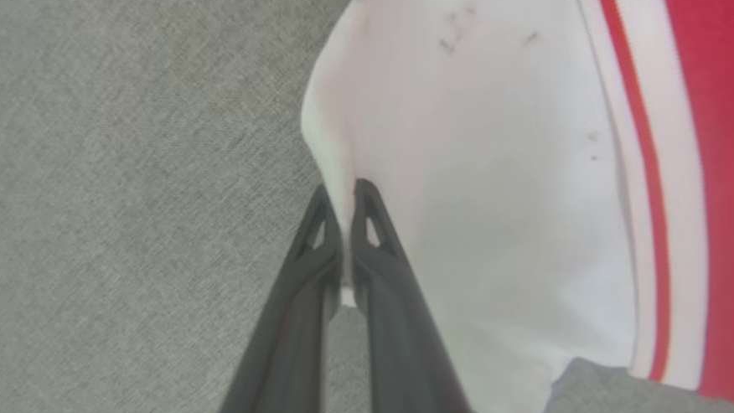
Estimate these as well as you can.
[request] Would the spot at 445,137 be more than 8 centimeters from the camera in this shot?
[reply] yes
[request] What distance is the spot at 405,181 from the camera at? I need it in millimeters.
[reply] Its depth is about 124 millimeters.
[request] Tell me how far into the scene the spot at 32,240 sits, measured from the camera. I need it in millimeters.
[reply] Roughly 166 millimeters from the viewpoint.
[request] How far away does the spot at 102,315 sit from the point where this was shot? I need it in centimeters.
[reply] I'd estimate 16.8 centimeters.
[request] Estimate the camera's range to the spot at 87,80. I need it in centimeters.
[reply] 14.3 centimeters or so.
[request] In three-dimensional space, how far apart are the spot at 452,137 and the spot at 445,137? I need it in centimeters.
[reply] Estimated: 0.2 centimeters.
